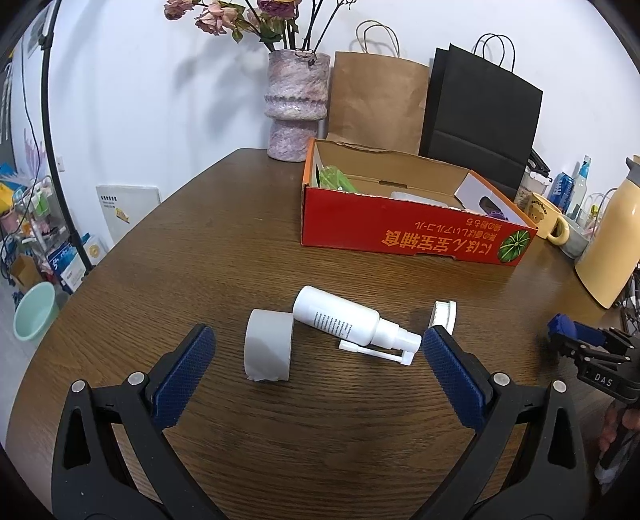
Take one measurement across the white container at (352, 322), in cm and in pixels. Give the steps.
Real size ≈ 2.7 cm
Opposite edges: (350, 342), (363, 306)
Size in pixels = √((363 - 350)² + (342 - 306)²) = 38 px
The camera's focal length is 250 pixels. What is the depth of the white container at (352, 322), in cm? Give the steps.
Distance from the camera = focal length × real size / size in pixels = 250 × 2.7 / 38 = 17.8 cm
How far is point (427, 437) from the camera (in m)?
0.12
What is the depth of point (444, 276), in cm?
24.7
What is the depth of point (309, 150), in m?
0.32
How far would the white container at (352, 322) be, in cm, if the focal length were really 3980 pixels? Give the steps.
Distance from the camera = focal length × real size / size in pixels = 3980 × 2.7 / 38 = 282.8 cm
